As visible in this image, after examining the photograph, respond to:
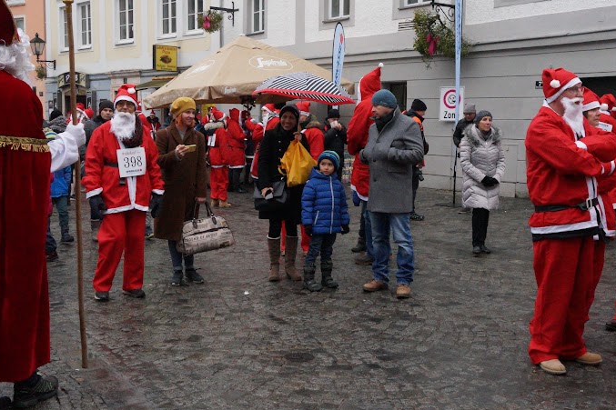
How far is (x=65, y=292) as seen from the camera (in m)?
7.22

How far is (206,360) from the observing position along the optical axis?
16.7 ft

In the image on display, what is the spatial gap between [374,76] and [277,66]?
584cm

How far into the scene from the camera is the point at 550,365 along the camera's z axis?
465 centimetres

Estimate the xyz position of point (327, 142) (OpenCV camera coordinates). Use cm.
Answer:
(29, -92, 1042)

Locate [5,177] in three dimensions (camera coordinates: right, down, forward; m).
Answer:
(-1.69, -0.15, 4.10)

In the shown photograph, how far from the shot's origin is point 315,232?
7132 mm

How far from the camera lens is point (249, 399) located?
4.35 meters

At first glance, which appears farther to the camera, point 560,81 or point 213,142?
point 213,142

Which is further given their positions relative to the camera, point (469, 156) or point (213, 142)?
point (213, 142)

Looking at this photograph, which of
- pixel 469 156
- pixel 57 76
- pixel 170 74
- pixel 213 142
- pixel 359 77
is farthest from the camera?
pixel 57 76

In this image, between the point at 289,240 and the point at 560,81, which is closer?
the point at 560,81

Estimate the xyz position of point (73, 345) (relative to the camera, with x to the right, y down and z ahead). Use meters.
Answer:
(-1.76, 1.06, 5.48)

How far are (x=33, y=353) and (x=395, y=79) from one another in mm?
14616

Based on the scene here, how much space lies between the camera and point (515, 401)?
13.9 feet

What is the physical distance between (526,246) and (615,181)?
3.59 m

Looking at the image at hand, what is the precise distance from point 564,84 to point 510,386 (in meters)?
2.02

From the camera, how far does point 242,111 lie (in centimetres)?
1723

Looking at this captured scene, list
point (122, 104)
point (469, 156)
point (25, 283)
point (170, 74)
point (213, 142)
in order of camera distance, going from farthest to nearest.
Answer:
1. point (170, 74)
2. point (213, 142)
3. point (469, 156)
4. point (122, 104)
5. point (25, 283)

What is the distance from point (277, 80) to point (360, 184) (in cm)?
239

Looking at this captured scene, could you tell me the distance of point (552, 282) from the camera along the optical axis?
4.63 m

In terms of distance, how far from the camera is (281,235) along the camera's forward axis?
310 inches

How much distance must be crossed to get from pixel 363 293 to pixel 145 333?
220 cm
